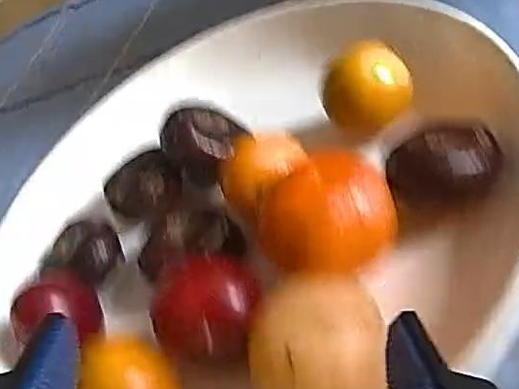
If the orange at (329, 216) tows the red fruit at (206, 300) behind it, which way is the pair heading in the image, left or right?
Right.
Should a gripper that must stay clear of the red fruit at (206, 300) avoid moving left from the orange at (329, 216), as seen by the camera?
Yes.
